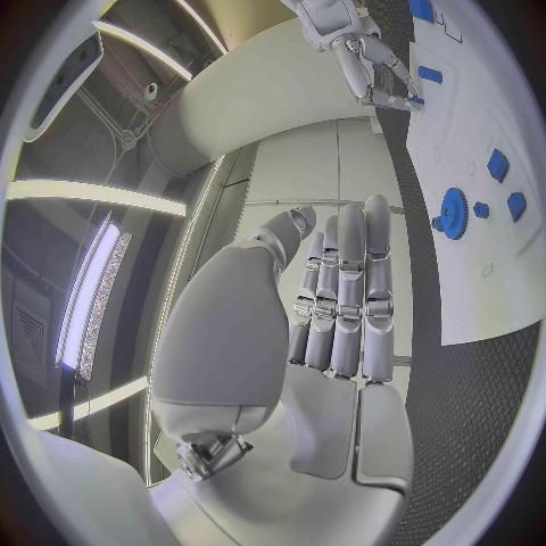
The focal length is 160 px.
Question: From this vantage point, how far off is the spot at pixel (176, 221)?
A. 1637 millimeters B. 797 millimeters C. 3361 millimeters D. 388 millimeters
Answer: A

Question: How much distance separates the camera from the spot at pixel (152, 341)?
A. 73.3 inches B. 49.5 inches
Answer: B

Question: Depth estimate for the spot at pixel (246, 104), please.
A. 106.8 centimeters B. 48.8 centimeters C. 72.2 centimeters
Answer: A

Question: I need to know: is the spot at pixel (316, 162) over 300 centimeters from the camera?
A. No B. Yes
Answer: A

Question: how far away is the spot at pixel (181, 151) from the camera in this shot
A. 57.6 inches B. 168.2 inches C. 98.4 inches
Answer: A

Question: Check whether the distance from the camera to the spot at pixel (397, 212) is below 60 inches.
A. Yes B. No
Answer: A

